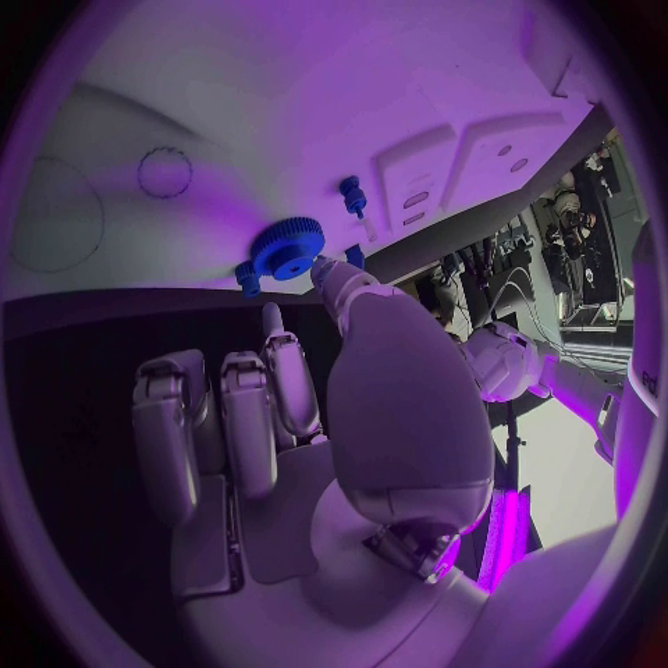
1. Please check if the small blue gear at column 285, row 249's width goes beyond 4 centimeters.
Yes
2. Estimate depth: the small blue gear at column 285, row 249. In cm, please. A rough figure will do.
14 centimeters
